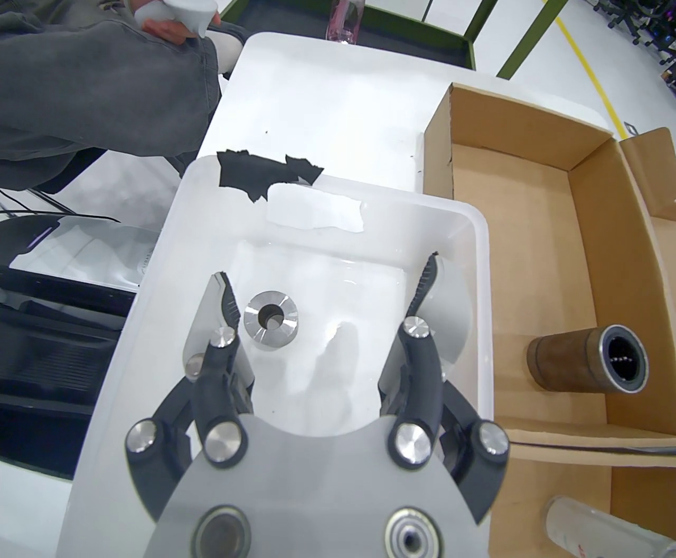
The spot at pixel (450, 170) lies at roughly 0.221 meters from the camera.
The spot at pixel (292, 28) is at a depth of 0.662 meters.
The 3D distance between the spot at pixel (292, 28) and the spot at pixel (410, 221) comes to 0.804 meters.
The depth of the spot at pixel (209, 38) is 0.389 meters.
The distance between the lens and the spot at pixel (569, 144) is 0.283 meters.
